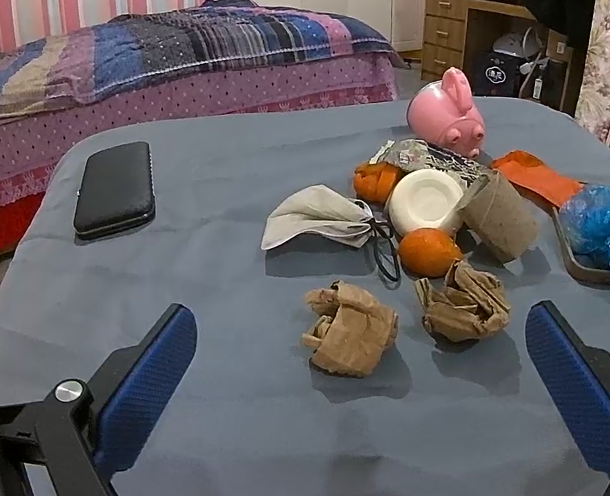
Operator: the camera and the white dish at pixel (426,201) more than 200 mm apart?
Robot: Yes.
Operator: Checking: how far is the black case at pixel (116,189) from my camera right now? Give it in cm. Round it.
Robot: I'd say 36 cm.
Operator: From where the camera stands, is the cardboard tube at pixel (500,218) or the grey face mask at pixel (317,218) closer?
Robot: The cardboard tube.
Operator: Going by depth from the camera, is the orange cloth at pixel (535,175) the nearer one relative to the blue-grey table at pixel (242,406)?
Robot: No.
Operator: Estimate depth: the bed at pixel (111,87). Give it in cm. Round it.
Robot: About 97 cm from the camera.
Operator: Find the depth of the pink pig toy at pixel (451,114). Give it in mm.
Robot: Maybe 376 mm.
